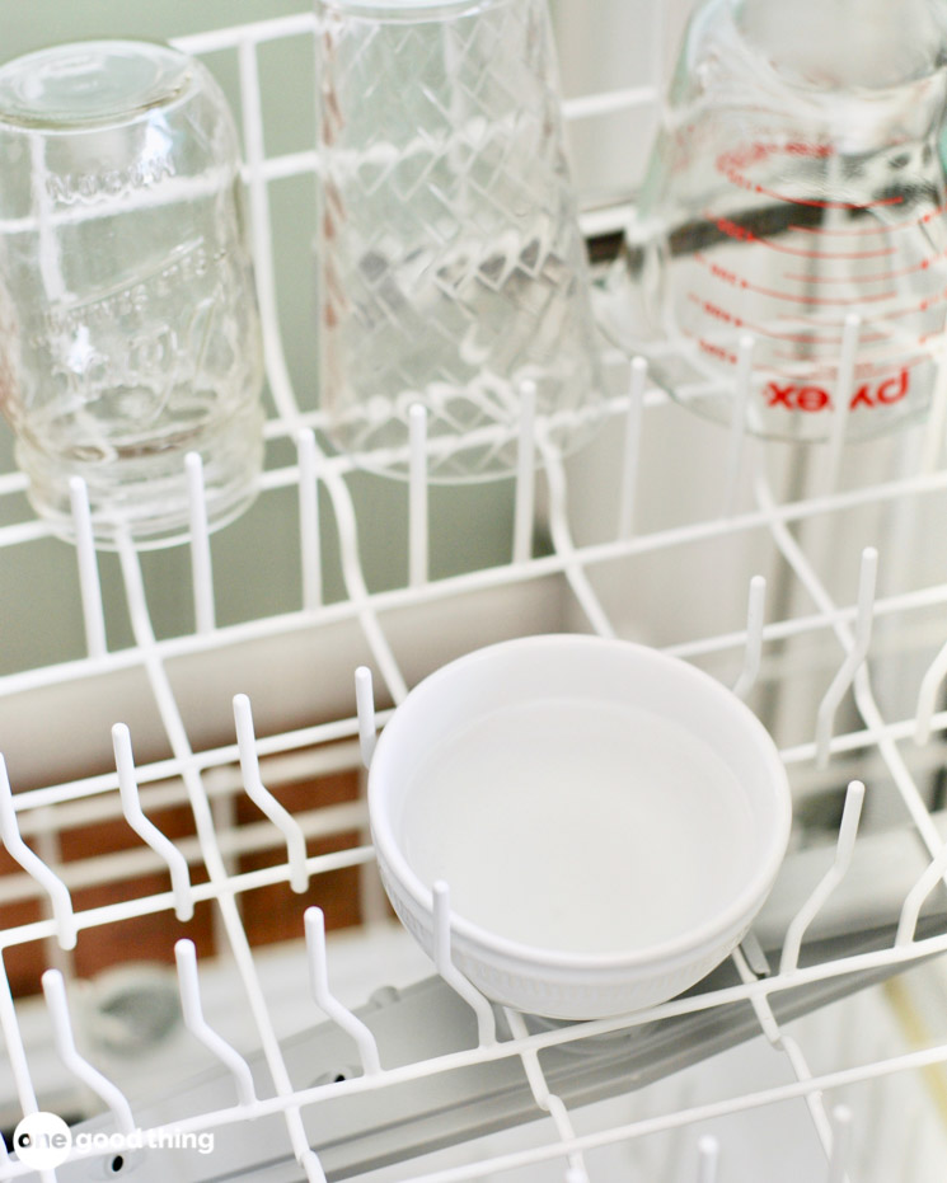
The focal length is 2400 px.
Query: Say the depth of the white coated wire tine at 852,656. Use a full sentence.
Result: From where the picture was taken, the white coated wire tine at 852,656 is about 68 centimetres away.
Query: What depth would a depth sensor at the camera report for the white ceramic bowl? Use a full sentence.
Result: Looking through the camera, the white ceramic bowl is about 67 centimetres away.
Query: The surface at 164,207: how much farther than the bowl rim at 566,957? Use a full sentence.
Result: In this image, the surface at 164,207 is behind the bowl rim at 566,957 by roughly 11 centimetres.
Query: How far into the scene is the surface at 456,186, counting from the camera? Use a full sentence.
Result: The distance from the camera to the surface at 456,186 is 70 centimetres.
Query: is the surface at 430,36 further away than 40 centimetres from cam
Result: yes
